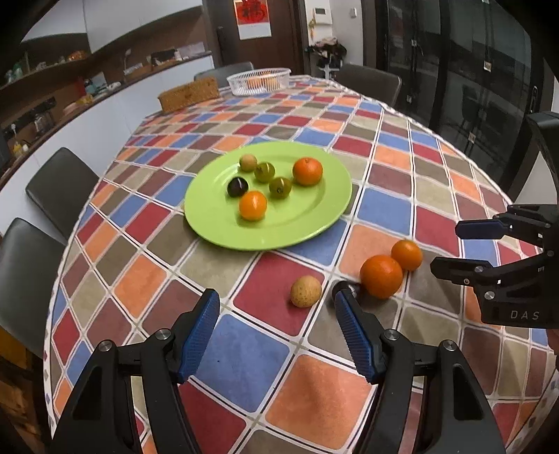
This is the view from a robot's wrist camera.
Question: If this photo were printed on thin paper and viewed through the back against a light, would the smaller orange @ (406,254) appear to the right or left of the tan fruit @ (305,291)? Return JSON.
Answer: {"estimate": "left"}

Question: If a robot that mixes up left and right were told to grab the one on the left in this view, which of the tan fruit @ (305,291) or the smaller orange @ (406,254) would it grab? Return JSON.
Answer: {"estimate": "the smaller orange"}

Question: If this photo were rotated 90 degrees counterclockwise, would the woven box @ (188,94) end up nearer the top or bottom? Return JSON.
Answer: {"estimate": "bottom"}

